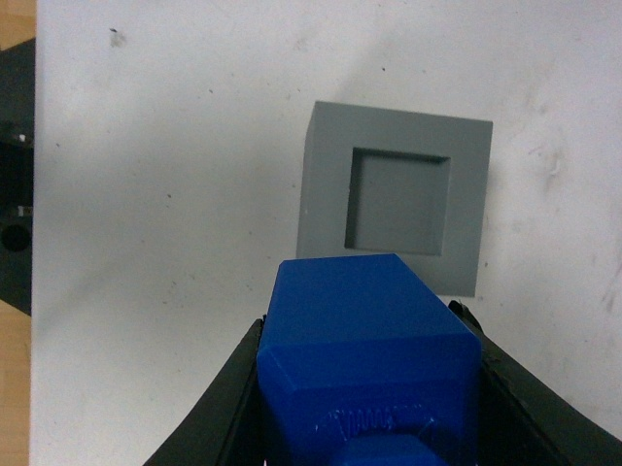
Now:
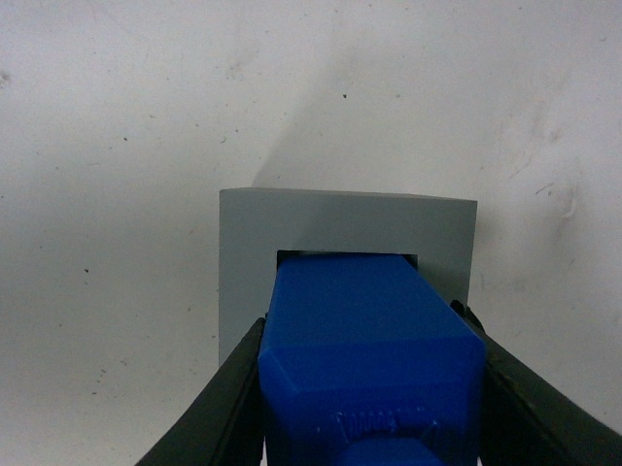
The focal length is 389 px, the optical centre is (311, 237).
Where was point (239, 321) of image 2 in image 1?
[320, 202]
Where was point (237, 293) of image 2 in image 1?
[320, 180]
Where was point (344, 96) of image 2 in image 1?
[383, 69]
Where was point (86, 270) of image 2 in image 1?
[169, 195]
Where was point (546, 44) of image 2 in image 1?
[535, 39]
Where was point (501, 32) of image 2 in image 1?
[502, 29]
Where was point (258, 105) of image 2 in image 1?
[316, 71]
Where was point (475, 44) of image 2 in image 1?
[482, 36]
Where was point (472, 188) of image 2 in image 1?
hidden
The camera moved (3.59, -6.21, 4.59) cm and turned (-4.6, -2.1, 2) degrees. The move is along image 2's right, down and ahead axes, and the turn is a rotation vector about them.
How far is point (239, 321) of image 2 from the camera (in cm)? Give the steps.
Same point in image 1: (320, 202)
Lens distortion: small
Without the rotation = (320, 202) rotated by (4.6, 2.1, -2) degrees = (333, 170)
Shift in y = 170 - 321 = -151 px
Pixels from centre = 170 - 237 = -67 px
Depth = (focal length · move down - pixels from centre · move ahead) / shift = (389 · (-6.21) - (-67) · 4.59) / (-151) = (-2415.69 - (-307.53)) / (-151) = -2108.16 / (-151) = 14.0 cm
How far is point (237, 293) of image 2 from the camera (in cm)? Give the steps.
Same point in image 1: (320, 180)
Lens distortion: small
Without the rotation = (320, 180) rotated by (4.6, 2.1, -2) degrees = (332, 147)
Shift in y = 147 - 293 = -146 px
Pixels from centre = 147 - 237 = -90 px
Depth = (focal length · move down - pixels from centre · move ahead) / shift = (389 · (-6.21) - (-90) · 4.59) / (-146) = (-2415.69 - (-413.1)) / (-146) = -2002.59 / (-146) = 13.7 cm
